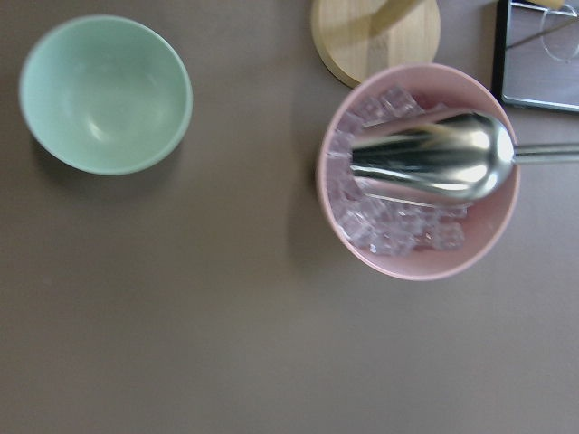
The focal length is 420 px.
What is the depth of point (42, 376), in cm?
40.2
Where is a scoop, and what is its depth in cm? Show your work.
Pixel: (445, 157)
Edges: (454, 110), (474, 200)
Size in the image = √((474 − 454)² + (200 − 110)²) = 92 px
Real size ≈ 9.0 cm
Distance = focal length × real size ÷ size in the image = 420 × 9.0 ÷ 92 = 41.1 cm
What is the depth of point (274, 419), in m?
0.457
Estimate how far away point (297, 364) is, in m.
0.461
